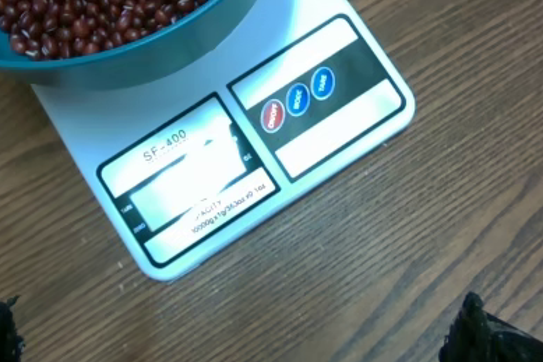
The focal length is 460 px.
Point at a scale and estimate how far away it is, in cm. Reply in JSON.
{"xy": [203, 146], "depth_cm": 21.2}
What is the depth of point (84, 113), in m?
0.217
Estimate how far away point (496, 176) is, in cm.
22.0
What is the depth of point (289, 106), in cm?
21.4
